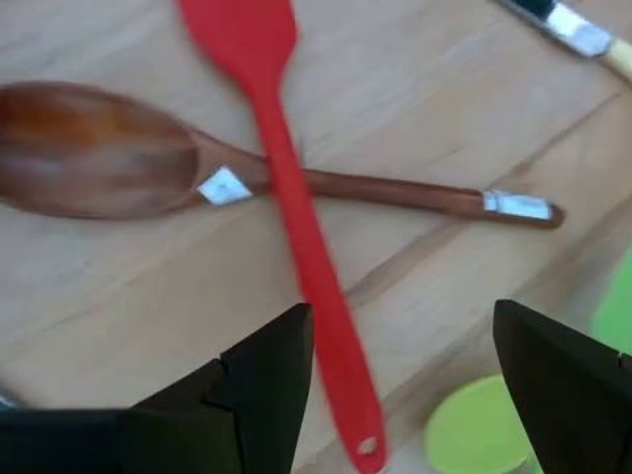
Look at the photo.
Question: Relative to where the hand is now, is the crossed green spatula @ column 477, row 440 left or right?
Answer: right

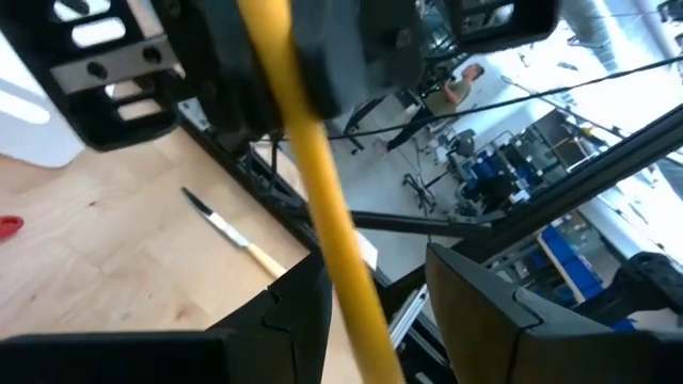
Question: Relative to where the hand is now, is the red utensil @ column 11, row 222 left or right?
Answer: left

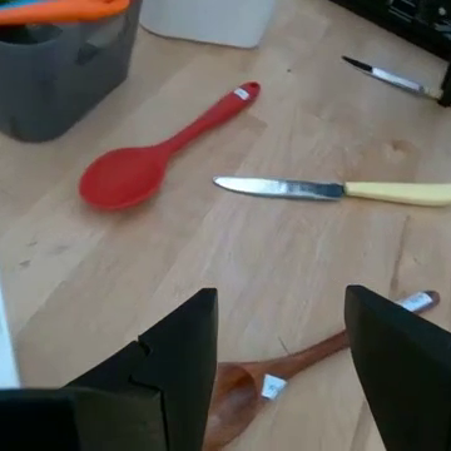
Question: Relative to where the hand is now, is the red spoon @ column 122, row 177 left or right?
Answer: left

